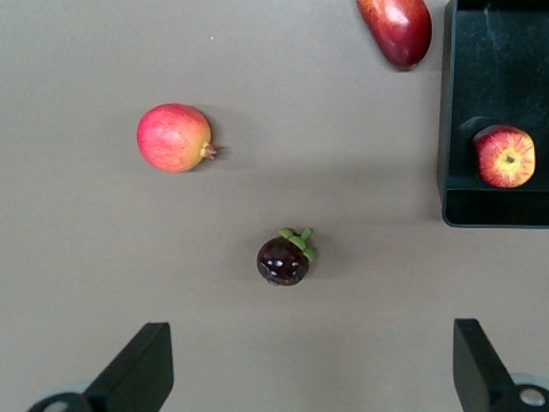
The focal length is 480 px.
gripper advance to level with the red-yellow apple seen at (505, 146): 34 centimetres.
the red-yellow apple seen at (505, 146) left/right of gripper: Right.
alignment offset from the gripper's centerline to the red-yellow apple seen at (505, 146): Right 18 centimetres, up 4 centimetres.
